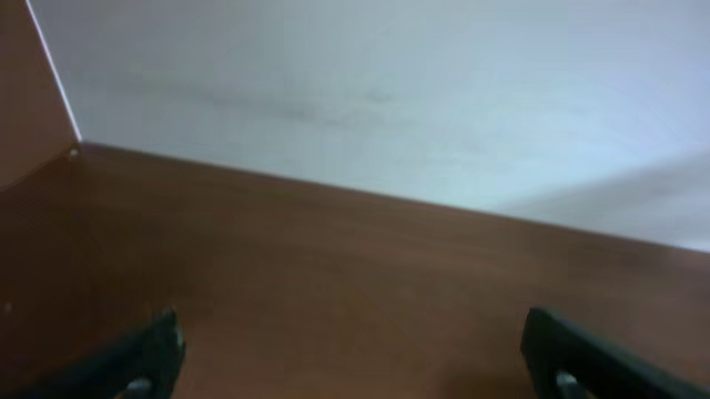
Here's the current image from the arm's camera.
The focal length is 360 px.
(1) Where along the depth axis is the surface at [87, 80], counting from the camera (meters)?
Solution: Estimated at 0.579 meters.
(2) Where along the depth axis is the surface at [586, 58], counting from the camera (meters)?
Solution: Estimated at 0.463 meters.
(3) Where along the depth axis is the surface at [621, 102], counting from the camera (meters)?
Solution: Estimated at 0.487 meters.
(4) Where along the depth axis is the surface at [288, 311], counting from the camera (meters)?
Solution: Estimated at 0.423 meters.
